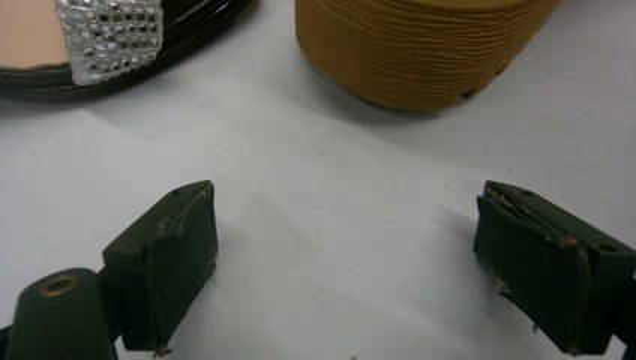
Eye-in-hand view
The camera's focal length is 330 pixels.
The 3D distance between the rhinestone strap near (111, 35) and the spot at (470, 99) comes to 0.139 meters.
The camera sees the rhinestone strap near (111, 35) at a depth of 0.117 meters.
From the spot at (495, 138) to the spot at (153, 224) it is 0.118 meters.
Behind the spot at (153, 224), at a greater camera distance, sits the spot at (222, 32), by 0.085 meters.
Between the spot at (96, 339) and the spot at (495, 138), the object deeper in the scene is the spot at (495, 138).
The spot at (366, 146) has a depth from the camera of 0.121 meters.
